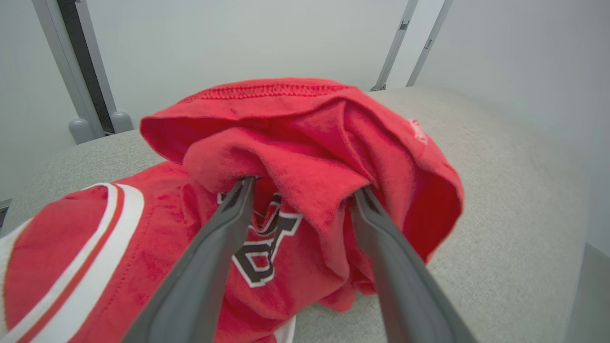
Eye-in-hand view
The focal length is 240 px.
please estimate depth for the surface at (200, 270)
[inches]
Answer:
2.5
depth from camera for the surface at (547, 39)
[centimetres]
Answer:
59.5
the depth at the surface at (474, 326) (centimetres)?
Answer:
18.6
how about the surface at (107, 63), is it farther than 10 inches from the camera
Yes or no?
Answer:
Yes
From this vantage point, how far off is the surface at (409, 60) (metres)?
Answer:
0.973
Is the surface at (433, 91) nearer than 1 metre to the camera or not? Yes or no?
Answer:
Yes
